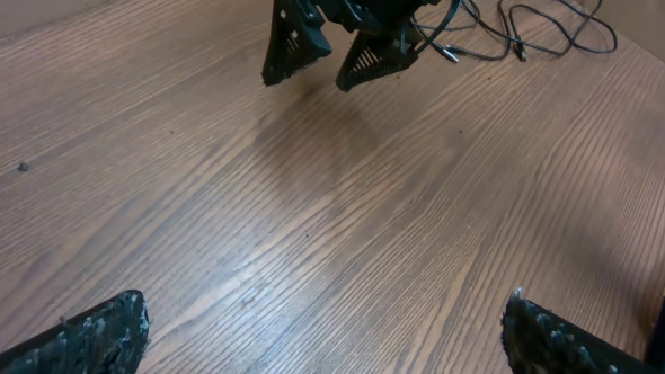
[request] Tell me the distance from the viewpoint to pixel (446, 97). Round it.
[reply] ~20 in.
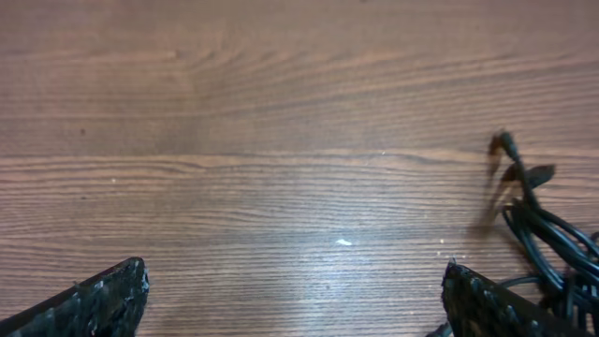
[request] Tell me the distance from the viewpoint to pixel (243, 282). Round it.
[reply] ~9 in.
